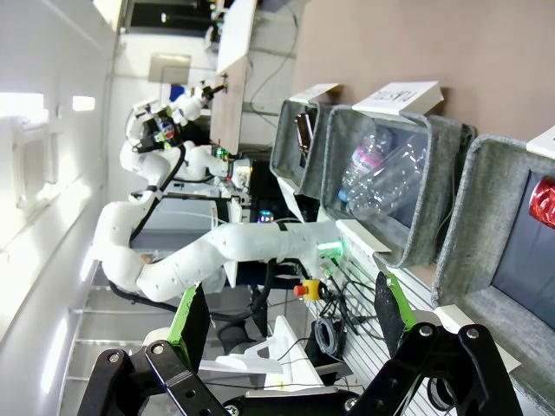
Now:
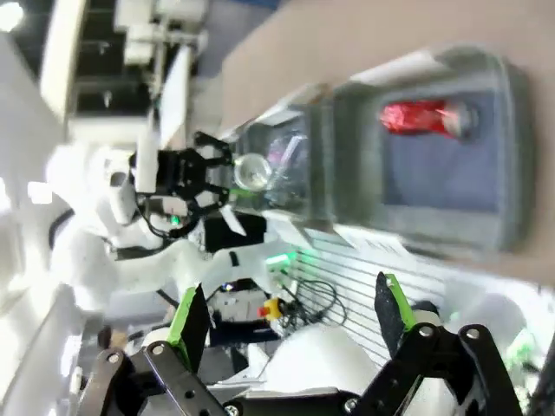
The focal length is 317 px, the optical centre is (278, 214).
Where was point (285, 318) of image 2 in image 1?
[323, 302]
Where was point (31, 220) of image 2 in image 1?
[69, 129]
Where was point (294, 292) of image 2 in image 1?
[340, 284]
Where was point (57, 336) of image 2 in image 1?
[80, 246]
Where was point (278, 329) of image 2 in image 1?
[312, 309]
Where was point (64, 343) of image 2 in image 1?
[85, 253]
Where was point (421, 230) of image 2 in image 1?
[521, 338]
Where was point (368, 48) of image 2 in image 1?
[526, 75]
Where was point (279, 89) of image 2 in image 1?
[382, 66]
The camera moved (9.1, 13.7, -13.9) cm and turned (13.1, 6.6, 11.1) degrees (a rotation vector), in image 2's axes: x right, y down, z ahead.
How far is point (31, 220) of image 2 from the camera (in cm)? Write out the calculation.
Match in image 1: (69, 129)
Lens distortion: too large to triangulate
Estimated depth ≈ 315.4 cm
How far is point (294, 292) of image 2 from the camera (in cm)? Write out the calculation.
Match in image 1: (340, 284)
Lens distortion: small
Without the rotation = (340, 284) rotated by (-13.1, -6.6, -11.1) degrees = (326, 352)
Parallax in y = 352 - 292 = 60 px
Pixels from centre = 352 - 214 = 138 px
Depth = (focal length · move down - pixels from centre · move ahead) / parallax = (317 · 13.7 - 138 · (-13.9)) / 60 = (4342.9 - (-1918.2)) / 60 = 6261.1 / 60 = 104.4 cm
